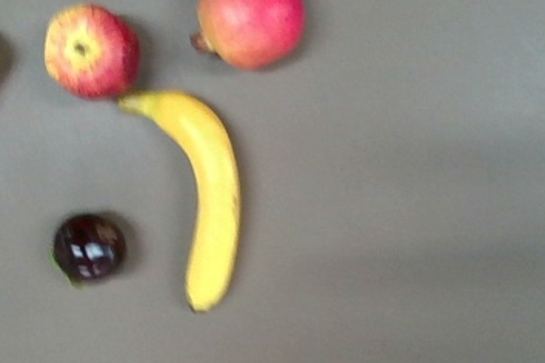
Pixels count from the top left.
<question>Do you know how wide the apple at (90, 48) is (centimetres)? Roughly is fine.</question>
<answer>~7 cm</answer>
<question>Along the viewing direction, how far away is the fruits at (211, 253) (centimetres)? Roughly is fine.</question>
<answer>~49 cm</answer>
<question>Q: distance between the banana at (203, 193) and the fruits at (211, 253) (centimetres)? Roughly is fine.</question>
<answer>~5 cm</answer>
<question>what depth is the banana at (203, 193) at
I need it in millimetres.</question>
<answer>~482 mm</answer>
